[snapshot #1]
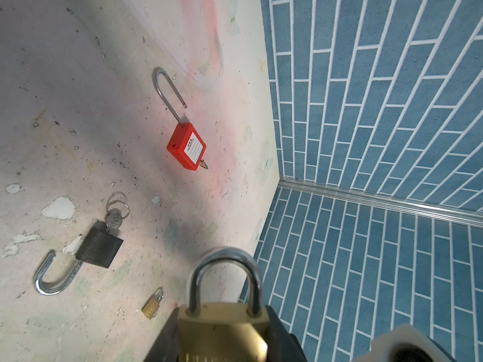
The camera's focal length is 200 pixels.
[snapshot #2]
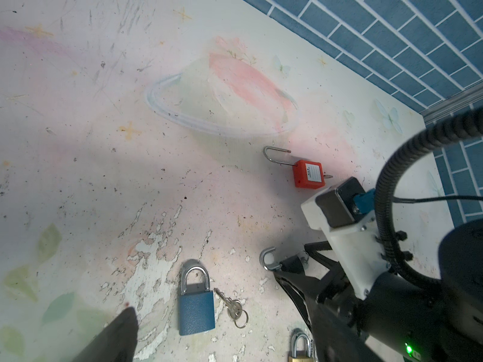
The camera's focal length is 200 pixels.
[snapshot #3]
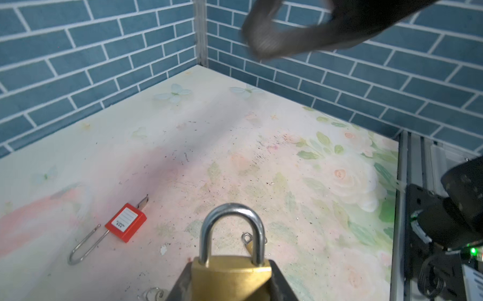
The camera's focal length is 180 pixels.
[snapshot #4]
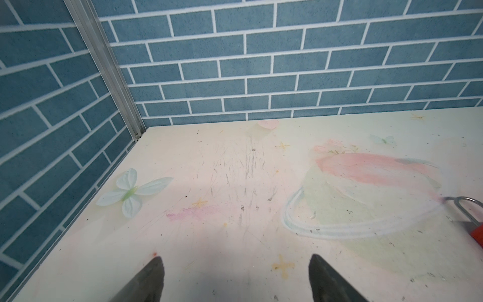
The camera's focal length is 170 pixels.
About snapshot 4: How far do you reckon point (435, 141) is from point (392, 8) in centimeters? They're about 25.2 centimetres apart.
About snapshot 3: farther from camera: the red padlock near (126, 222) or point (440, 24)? That would be point (440, 24).
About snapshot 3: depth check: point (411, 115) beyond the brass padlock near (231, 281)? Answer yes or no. Yes
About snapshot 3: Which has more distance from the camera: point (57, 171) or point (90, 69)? Point (90, 69).
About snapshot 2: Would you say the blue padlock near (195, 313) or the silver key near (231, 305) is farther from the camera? That's the silver key.
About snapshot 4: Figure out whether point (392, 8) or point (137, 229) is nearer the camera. point (137, 229)
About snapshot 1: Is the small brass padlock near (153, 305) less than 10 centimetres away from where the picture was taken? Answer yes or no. No
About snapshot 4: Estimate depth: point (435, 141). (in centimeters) Around 32.2 centimetres.
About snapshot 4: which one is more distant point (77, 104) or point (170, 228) Probably point (77, 104).
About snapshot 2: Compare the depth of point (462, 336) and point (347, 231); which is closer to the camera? Point (462, 336), it seems.
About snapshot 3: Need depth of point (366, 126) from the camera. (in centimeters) 59.7 centimetres or so.
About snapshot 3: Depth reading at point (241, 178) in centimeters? Its depth is about 37.2 centimetres.
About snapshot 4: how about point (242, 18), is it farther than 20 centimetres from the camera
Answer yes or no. Yes
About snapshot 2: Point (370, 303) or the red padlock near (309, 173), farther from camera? That's the red padlock near (309, 173).
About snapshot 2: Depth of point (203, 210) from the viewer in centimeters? Roughly 24.9 centimetres from the viewpoint.
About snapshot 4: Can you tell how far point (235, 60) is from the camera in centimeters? 39.4 centimetres or so.
